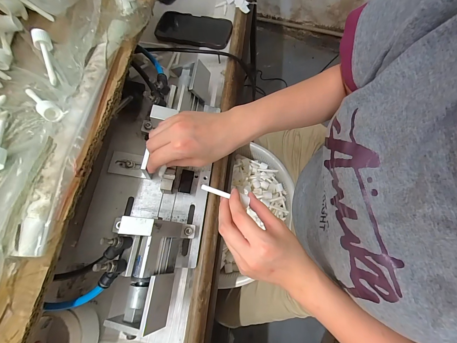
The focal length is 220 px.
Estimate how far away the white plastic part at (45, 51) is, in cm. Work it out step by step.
Opposite edges: (32, 28), (57, 84)
Actual size across the line of sight ≈ 8.0 cm
Apparent size = √((57 − 32)² + (84 − 28)²) = 61 px
Distance from the camera = focal length × actual size / apparent size = 220 × 8.0 / 61 = 28.9 cm
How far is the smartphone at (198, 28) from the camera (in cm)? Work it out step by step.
Opposite edges: (156, 25), (230, 36)
Actual size across the line of sight ≈ 17.2 cm
Apparent size = √((230 − 156)² + (36 − 25)²) = 75 px
Distance from the camera = focal length × actual size / apparent size = 220 × 17.2 / 75 = 50.5 cm
